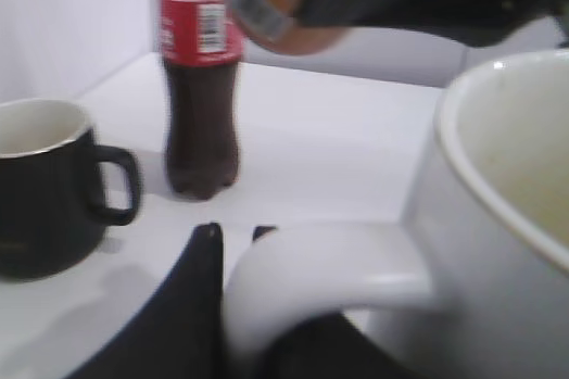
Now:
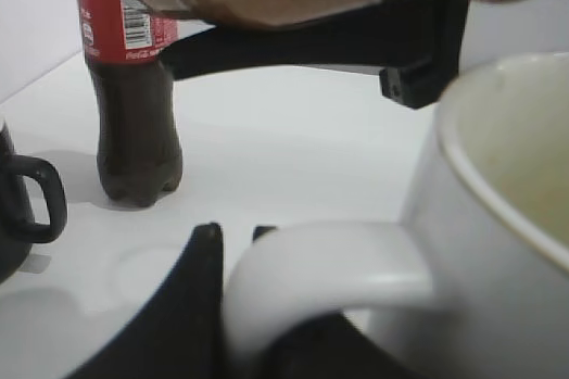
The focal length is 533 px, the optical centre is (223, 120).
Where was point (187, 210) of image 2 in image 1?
[243, 203]
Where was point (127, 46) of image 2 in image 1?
[200, 50]
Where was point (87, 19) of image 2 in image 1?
[168, 25]
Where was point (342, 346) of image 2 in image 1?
on the gripper
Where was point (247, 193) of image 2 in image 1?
[301, 192]
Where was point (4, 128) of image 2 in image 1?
[94, 121]
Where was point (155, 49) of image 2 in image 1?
[225, 53]
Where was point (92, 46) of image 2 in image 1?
[171, 50]
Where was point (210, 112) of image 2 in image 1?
[263, 115]
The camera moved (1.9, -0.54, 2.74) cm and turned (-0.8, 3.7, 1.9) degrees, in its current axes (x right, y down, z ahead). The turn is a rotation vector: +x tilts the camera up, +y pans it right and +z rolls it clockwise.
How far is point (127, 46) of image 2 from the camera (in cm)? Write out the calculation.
Same point in image 1: (200, 50)
Lens distortion: small
Corrected for the turn = (200, 50) rotated by (0.8, -3.7, -1.9) degrees = (163, 43)
Disparity in x = 163 - 127 = 36 px
Pixels from centre = 163 - 223 = -60 px
Depth = (focal length * move right - pixels from centre * move ahead) / disparity = (533 * 1.9 - (-60) * 2.74) / 36 = (1012.7 - (-164.4)) / 36 = 1177.1 / 36 = 32.7 cm
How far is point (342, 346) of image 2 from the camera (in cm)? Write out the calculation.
Same point in image 1: it moves with the camera, so can't triangulate
Depth by eye ≈ 7.2 cm
